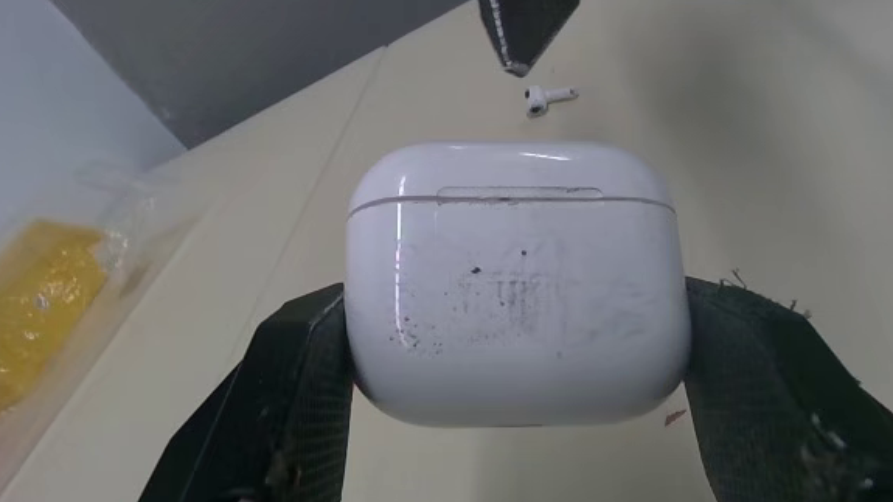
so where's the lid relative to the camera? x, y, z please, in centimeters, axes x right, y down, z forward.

(-0.6, -1.2, 9.2)

